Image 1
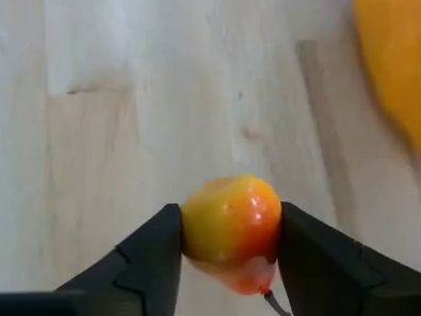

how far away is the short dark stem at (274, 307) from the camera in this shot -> Approximately 6.1 in
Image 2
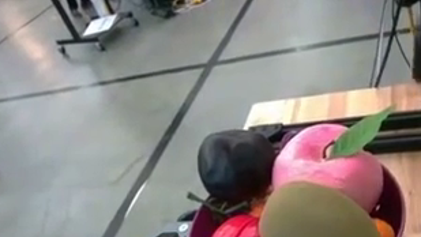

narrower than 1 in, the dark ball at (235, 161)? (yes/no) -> No
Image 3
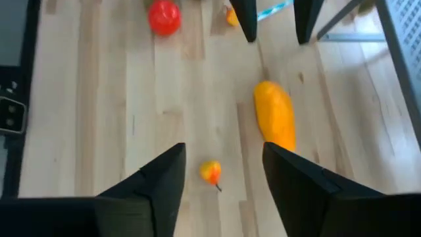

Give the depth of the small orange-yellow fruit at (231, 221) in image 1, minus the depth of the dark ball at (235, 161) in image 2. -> -8.5 in
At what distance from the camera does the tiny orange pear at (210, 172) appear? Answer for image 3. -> Approximately 11.9 in
